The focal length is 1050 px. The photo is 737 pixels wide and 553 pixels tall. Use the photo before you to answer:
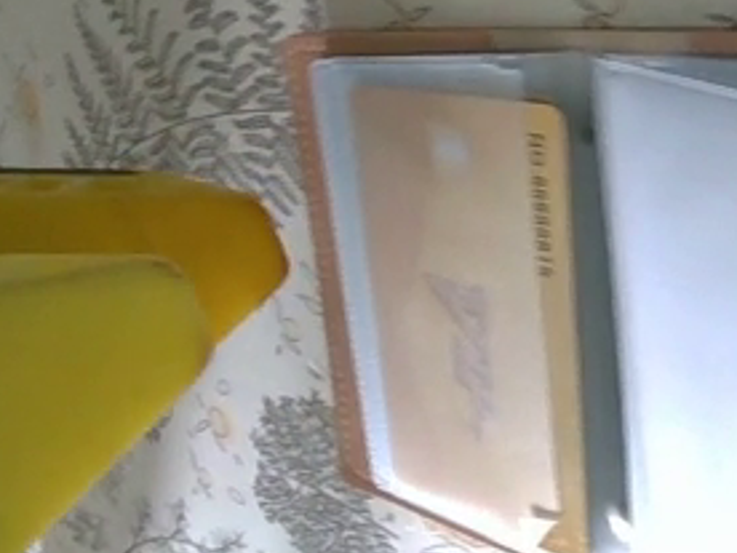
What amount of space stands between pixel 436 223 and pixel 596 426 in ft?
0.155

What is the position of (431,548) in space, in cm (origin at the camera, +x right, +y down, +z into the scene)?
(1.5, 6.3, 24.6)

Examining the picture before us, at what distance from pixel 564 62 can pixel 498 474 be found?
0.267 feet

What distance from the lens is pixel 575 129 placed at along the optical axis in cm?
16.3

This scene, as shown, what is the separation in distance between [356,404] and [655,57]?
0.122m

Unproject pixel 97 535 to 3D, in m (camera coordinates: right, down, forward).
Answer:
(-0.098, 0.095, 0.412)

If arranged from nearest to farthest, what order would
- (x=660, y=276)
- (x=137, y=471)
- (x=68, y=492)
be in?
(x=68, y=492) → (x=660, y=276) → (x=137, y=471)

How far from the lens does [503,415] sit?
0.642 feet

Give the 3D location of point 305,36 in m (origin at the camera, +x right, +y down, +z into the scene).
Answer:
(-0.013, -0.050, 0.221)

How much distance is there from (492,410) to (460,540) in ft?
0.170

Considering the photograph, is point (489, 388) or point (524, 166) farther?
point (489, 388)

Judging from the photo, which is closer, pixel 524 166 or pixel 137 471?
pixel 524 166

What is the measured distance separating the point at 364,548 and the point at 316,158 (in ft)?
0.337

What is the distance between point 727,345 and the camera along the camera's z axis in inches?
5.87

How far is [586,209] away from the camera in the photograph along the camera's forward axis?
6.55 inches

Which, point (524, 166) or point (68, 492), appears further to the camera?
point (524, 166)

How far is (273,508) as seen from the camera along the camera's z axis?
0.984 feet

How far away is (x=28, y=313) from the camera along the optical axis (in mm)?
120

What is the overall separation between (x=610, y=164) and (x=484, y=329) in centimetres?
4.7

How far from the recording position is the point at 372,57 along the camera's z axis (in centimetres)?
19.9

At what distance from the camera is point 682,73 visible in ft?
0.472

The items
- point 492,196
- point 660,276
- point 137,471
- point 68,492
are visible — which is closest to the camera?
point 68,492

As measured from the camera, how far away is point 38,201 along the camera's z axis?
17.4 centimetres
